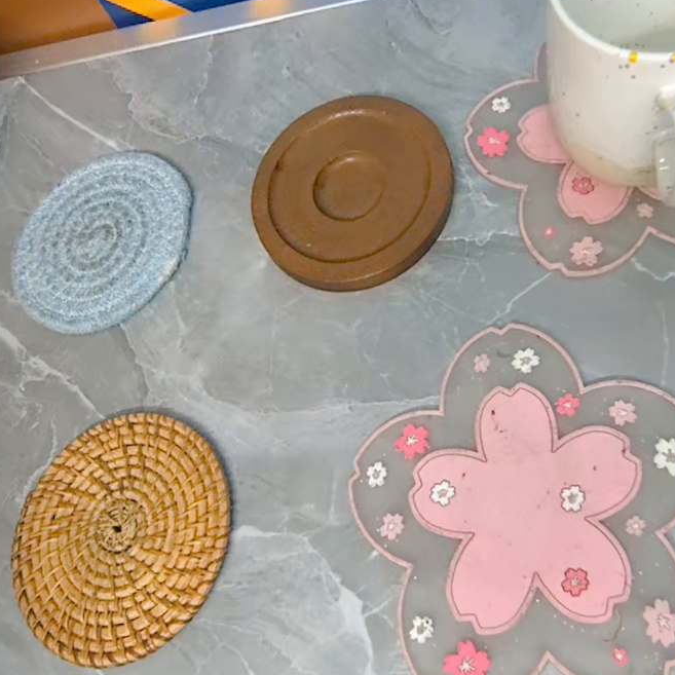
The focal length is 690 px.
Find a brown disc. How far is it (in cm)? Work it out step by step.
Pixel: (354, 177)
Edge pixels: (280, 266), (428, 118)
Size in the image = √((428 − 280)² + (266 − 118)²) = 209 px
Physical size ≈ 10.9 cm
Distance = focal length × physical size / size in the image = 690 × 10.9 / 209 = 36.0 cm
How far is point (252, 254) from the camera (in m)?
0.38
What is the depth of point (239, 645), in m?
0.30
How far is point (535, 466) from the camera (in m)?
0.31
